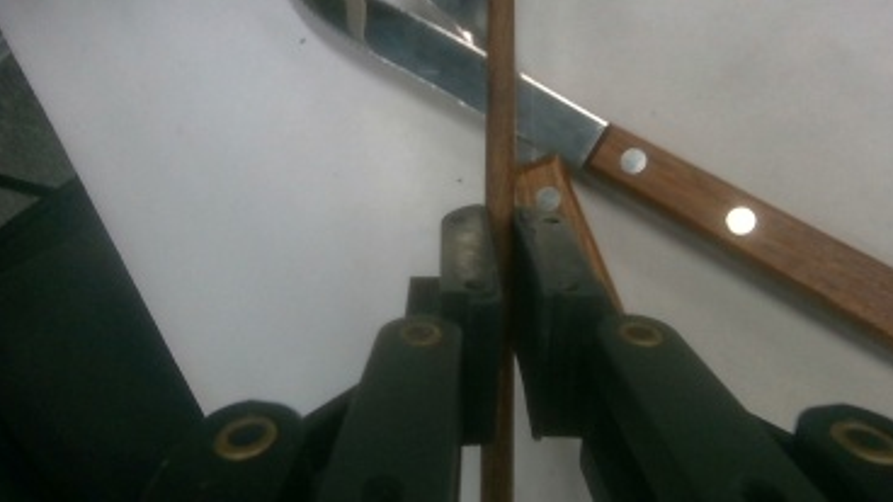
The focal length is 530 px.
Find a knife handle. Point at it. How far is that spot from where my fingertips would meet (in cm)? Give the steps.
Where the fingertips would meet: pixel (492, 241), depth ≈ 11.2 cm
Knife handle: pixel (884, 301), depth ≈ 11.1 cm
Ahead = object depth − fingertip depth = 11.1 − 11.2 = -0.1 cm
Right of the fingertips ≈ 8.4 cm
Down from the fingertips ≈ 1.3 cm
Straight-line distance = √(ahead² + right² + down²) = √((-0.1)² + 8.4² + 1.3²) = 8.5 cm
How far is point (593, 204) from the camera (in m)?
0.135
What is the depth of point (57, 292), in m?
0.217
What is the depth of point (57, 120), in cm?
17.0
